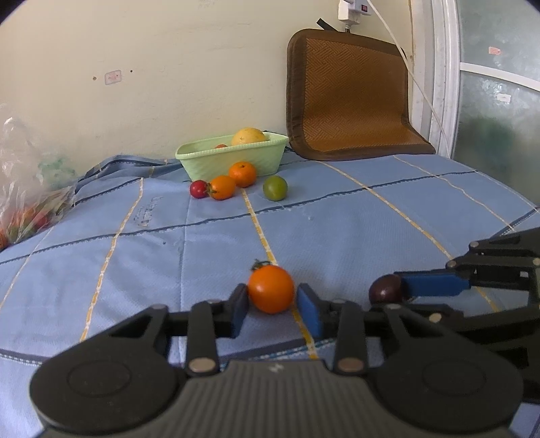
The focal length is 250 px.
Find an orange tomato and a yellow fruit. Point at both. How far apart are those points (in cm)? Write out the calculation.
Orange tomato: pixel (271, 293), depth ≈ 13.6 cm
Yellow fruit: pixel (249, 136), depth ≈ 40.9 cm
Offset across the image ≈ 20.1 cm
Depth offset = 40.9 − 13.6 = 27.3 cm
Straight-line distance = √(offset across the image² + depth offset²) = √(20.1² + 27.3²) = 33.9 cm
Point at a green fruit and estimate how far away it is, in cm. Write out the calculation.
Pixel: (275, 188)
Edges: (275, 174), (275, 201)
Apparent span = 201 − 174 = 27 px
True span ≈ 3.1 cm
Distance from the camera = focal length × true span / apparent span = 250 × 3.1 / 27 = 28.7 cm
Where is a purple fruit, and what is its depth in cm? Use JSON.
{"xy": [385, 293], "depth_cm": 14.0}
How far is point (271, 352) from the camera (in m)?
0.13
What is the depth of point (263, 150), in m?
0.33
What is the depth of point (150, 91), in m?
0.37
